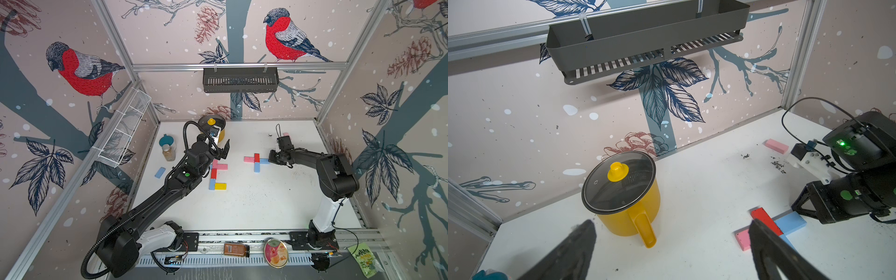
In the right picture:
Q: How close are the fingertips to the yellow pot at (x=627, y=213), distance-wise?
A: About 0.25 m
